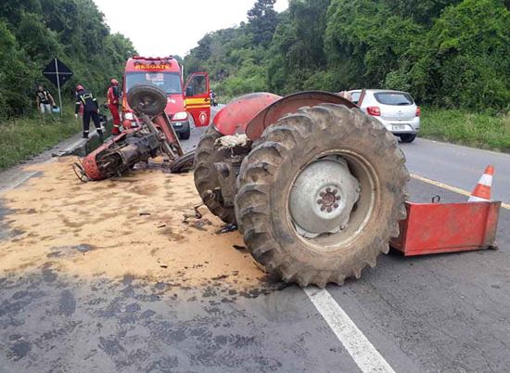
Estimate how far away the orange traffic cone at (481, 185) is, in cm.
446.1
